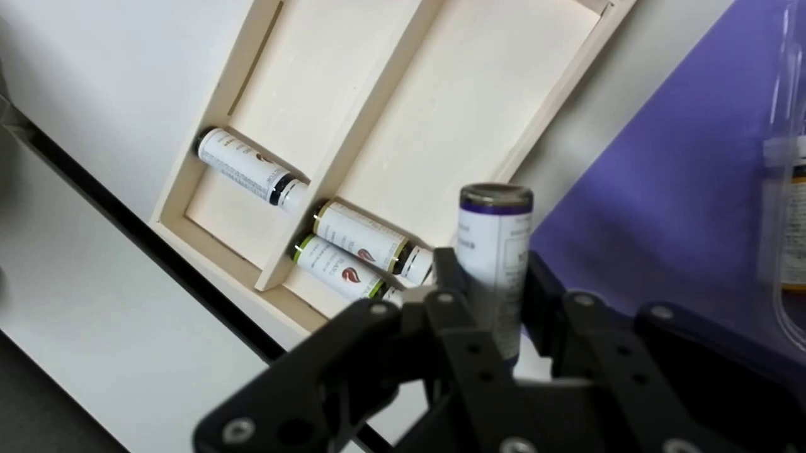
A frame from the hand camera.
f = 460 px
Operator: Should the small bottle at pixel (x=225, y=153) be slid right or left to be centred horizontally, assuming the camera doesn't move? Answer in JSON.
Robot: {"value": "right"}
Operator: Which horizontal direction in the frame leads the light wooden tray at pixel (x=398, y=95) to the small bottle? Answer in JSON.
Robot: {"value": "left"}
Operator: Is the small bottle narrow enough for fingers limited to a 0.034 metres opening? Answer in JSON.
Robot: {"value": true}
